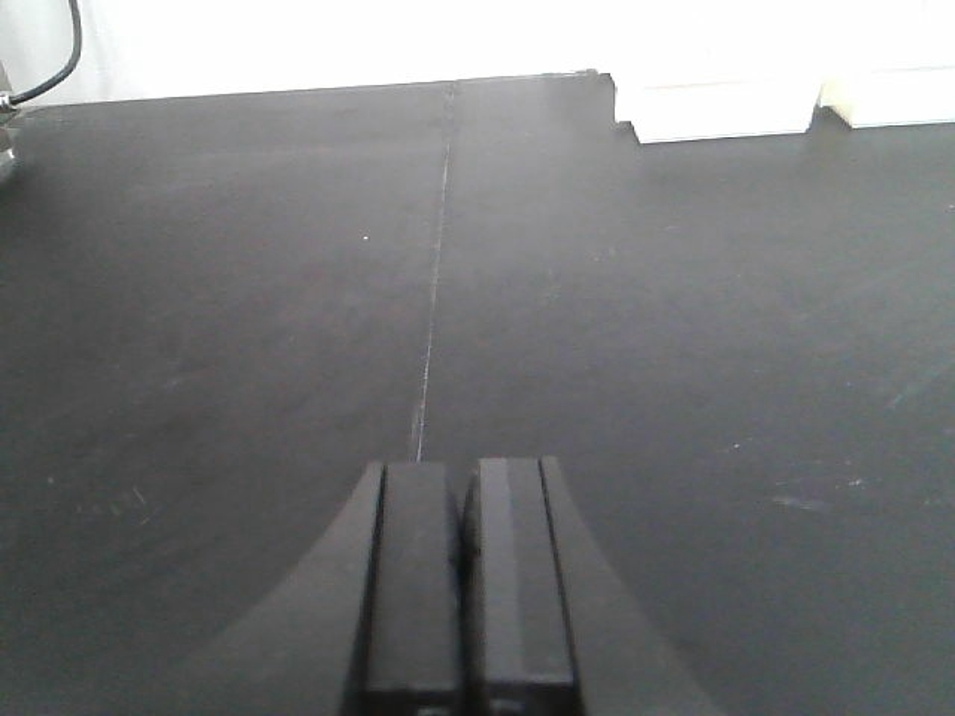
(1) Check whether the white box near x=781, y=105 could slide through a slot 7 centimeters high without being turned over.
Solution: Yes
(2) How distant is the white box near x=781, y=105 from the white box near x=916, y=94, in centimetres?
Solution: 9.9 centimeters
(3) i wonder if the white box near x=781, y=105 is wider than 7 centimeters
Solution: No
